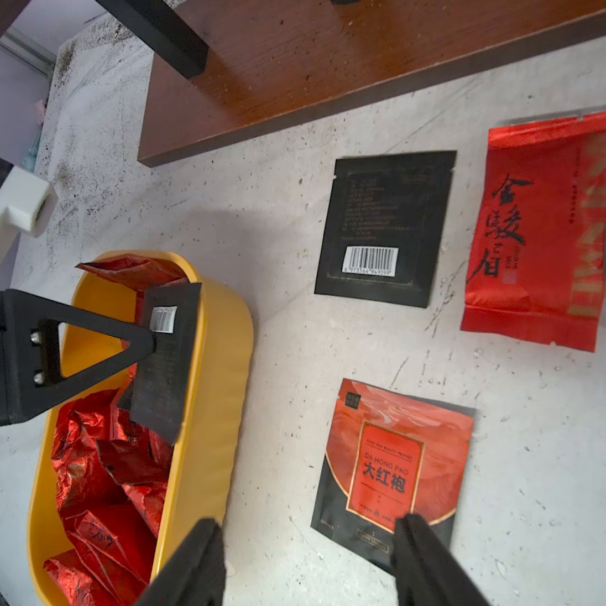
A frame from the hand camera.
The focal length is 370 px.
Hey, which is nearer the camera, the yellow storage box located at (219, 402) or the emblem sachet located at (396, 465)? the emblem sachet
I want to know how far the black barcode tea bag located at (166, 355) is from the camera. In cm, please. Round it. roughly 23 cm
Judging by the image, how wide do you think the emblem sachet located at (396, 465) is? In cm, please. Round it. roughly 8 cm
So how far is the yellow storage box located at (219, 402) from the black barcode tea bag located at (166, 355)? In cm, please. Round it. roughly 4 cm
